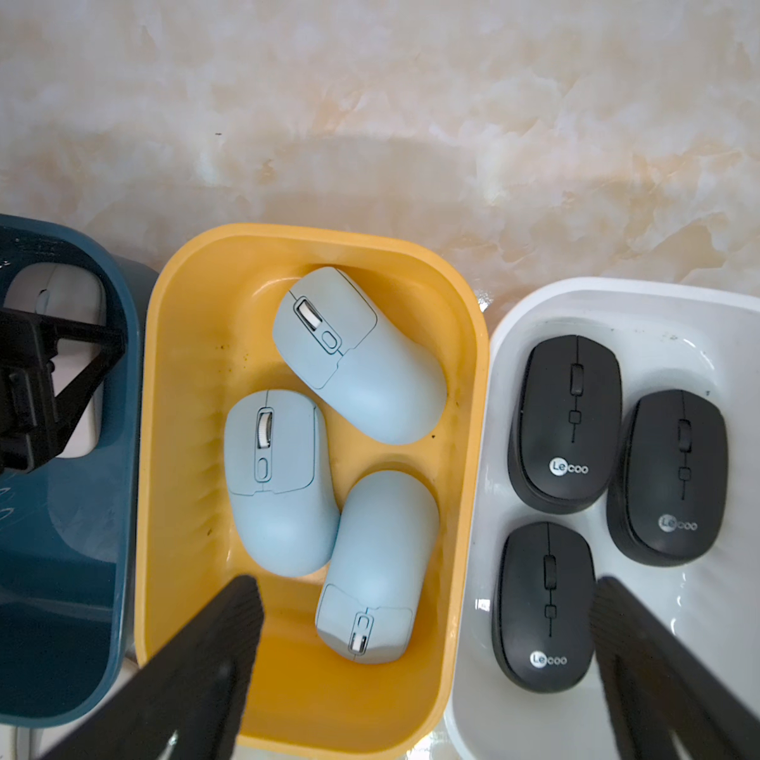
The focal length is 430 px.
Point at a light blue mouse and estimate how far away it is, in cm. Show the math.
Pixel: (277, 452)
Endpoints: (229, 491), (330, 475)
Size in the image = sqrt((330 - 229)**2 + (491 - 475)**2) = 102 px
Real size ~ 5.5 cm
Distance = focal length * real size / size in the image = 430 * 5.5 / 102 = 23.2 cm
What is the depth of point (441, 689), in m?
0.205
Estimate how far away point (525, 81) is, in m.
0.248
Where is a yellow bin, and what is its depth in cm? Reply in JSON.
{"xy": [327, 705], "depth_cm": 23.4}
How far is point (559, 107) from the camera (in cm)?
24.8
